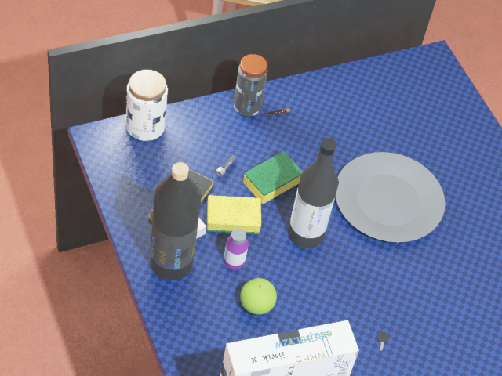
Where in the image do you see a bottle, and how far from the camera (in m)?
[236, 249], 2.303 m

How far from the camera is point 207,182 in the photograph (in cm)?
247.0

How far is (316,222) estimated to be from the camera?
2.330 meters

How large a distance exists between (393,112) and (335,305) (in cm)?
54.3

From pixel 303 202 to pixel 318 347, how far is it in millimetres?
412

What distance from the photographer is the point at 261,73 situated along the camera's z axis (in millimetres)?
2492

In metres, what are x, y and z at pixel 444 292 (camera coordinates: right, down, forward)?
(0.395, 0.214, 2.379)

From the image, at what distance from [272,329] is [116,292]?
82.9 cm

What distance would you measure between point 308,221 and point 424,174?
0.350 m

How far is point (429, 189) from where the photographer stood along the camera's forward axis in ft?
8.261

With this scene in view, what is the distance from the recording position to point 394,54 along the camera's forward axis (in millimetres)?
2766

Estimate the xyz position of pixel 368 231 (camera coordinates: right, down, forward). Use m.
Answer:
(0.245, 0.091, 2.430)

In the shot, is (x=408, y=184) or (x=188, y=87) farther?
(x=188, y=87)

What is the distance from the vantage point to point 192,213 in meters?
2.159

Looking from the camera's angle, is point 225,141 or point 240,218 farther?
point 225,141

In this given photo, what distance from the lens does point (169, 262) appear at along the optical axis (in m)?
2.275

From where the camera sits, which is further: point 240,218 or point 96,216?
point 96,216

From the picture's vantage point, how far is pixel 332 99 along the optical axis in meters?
2.659
